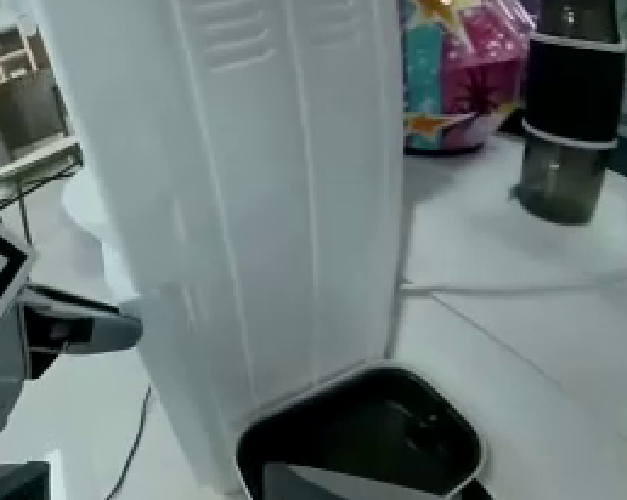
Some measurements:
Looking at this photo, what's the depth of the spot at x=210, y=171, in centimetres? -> 26 centimetres.
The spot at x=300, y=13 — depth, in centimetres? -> 26 centimetres.
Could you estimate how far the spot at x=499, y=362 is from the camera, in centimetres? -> 40 centimetres.
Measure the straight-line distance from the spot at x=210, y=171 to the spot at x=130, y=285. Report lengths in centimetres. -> 11 centimetres.
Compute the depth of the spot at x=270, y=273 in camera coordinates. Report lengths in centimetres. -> 33 centimetres.
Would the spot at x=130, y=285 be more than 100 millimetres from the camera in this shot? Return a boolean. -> True
